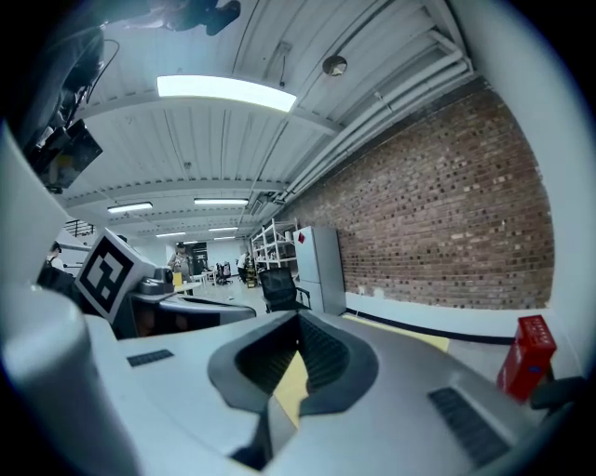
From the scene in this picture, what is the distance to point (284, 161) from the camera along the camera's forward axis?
7.818 feet

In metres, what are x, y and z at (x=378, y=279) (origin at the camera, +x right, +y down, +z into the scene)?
(1.047, 0.518, 1.690)

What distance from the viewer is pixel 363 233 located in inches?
73.02

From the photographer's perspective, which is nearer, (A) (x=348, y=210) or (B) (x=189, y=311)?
(B) (x=189, y=311)

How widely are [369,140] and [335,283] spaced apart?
2101 millimetres

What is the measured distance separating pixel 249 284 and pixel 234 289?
0.551 m

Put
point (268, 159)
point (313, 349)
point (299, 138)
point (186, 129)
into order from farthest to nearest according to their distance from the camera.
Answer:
point (268, 159) > point (299, 138) > point (186, 129) > point (313, 349)

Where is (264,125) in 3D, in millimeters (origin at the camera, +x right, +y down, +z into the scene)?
(-457, -1490, 1488)

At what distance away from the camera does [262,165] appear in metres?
2.305

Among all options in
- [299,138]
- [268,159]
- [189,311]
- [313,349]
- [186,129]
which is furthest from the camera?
[268,159]

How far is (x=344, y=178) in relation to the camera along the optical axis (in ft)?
6.668

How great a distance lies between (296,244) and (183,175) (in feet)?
7.965

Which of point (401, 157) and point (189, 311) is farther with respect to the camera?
point (401, 157)

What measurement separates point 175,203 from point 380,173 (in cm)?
442.8

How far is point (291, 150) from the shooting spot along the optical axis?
2.103m

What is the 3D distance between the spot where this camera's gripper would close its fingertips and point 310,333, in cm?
2.6

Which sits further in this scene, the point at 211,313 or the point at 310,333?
the point at 211,313

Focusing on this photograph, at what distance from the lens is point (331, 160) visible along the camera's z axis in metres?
1.929

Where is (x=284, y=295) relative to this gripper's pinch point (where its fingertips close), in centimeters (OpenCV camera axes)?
(-19.5, 68.9, 171.6)

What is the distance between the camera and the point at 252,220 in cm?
473.5

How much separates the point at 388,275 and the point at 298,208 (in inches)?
93.35

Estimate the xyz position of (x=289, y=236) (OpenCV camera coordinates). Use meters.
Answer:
(-0.232, -0.084, 3.143)

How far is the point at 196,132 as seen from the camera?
1.294 metres

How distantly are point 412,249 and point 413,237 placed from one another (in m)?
0.135

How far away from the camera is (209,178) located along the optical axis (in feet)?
7.799

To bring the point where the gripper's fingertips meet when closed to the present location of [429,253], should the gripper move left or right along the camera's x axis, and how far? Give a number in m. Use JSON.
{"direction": "right", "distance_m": 1.343}

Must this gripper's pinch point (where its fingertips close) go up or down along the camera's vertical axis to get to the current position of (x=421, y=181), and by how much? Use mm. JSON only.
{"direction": "up", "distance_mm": 663}
